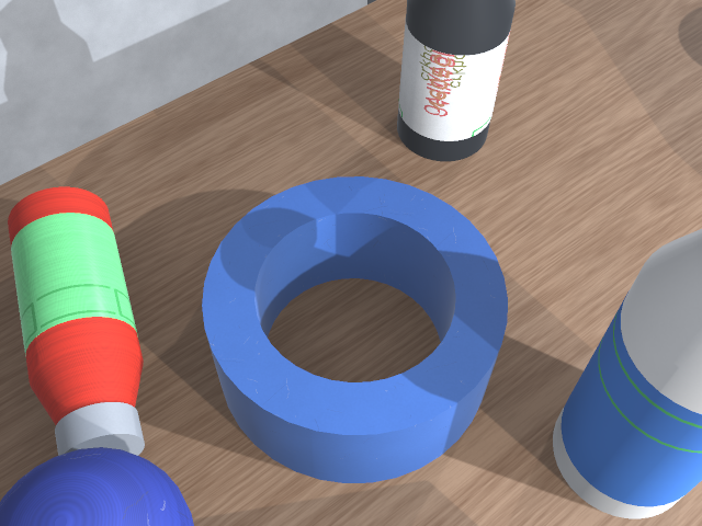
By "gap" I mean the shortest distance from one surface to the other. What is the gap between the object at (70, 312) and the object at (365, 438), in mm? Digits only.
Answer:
28
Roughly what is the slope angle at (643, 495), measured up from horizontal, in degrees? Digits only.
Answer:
90
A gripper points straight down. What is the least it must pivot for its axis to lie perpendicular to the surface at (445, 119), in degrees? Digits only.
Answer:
90
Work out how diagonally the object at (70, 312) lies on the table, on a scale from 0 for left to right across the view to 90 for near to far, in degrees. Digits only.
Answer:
70
